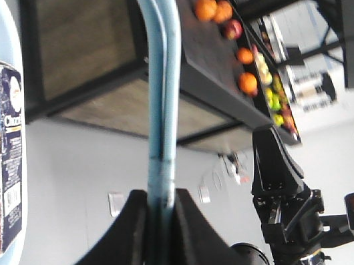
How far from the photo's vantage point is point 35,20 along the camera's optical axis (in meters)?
1.330

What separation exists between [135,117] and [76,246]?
58.2 cm

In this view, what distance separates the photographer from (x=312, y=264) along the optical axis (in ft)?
1.301

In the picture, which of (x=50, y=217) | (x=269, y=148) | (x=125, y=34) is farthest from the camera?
(x=50, y=217)

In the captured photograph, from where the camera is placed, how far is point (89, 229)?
4.713 feet

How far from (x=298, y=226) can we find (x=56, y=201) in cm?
114.9

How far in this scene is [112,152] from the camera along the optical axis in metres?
1.750

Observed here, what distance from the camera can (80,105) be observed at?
1188 millimetres

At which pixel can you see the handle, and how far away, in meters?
[161,117], 0.103 meters

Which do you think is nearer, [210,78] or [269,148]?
[269,148]

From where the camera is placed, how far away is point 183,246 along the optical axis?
80mm

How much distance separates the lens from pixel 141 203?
3.98 inches

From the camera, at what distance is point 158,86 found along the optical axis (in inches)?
4.00

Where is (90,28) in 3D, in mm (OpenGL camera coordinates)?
(-283, 341, -1066)

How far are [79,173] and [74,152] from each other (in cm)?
10.4

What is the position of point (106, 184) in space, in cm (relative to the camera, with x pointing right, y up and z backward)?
(-35.0, -25.6, -162.6)

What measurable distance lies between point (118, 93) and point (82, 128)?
0.546 m

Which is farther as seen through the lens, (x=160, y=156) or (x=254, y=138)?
(x=254, y=138)
